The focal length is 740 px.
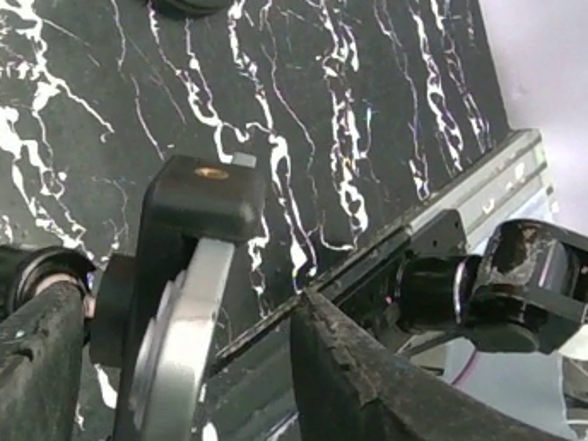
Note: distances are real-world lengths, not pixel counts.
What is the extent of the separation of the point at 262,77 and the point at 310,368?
41.2cm

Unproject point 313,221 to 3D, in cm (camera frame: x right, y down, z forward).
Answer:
(1.2, 0.1, 55.0)

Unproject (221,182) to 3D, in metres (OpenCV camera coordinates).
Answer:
(-0.016, -0.008, 0.159)

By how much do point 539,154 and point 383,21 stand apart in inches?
10.85

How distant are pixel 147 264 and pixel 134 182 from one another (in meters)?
0.281

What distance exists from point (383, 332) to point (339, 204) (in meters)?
0.108

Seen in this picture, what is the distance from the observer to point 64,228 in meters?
0.391

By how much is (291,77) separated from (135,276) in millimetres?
392

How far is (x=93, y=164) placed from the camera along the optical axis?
407 mm

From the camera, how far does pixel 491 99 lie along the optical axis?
30.02 inches

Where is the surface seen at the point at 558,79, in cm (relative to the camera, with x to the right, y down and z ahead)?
(25.8, -14.0, 77.1)

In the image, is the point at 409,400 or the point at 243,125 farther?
the point at 243,125

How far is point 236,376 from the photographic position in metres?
0.487

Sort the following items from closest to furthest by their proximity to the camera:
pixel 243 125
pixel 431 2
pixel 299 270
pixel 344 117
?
pixel 243 125 < pixel 299 270 < pixel 344 117 < pixel 431 2

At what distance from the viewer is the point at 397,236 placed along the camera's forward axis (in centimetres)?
62.0

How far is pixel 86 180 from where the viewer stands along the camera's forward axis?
403 mm

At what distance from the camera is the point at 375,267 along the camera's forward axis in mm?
598

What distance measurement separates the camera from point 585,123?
30.47 inches

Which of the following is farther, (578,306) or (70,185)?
(578,306)

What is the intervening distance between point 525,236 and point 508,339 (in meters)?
0.072

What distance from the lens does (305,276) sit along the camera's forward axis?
0.541 metres

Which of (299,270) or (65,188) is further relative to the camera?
(299,270)

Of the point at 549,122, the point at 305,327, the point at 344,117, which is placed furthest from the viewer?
the point at 549,122
